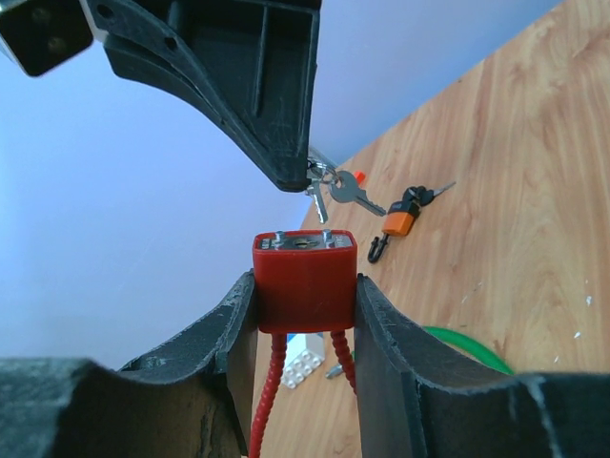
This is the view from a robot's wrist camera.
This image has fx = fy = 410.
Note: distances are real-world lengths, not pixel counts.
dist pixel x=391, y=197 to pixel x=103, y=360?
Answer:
It's about 0.498 m.
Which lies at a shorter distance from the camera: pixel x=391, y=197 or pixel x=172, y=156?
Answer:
Pixel x=391, y=197, it seems.
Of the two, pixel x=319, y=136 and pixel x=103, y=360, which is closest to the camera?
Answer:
Pretty sure it's pixel x=103, y=360.
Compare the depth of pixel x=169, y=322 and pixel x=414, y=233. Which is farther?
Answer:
Pixel x=169, y=322, by depth.
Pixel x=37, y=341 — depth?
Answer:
That's 0.589 m.
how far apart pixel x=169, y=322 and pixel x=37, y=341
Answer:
It's about 0.186 m.
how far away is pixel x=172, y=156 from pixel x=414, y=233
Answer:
~0.508 m
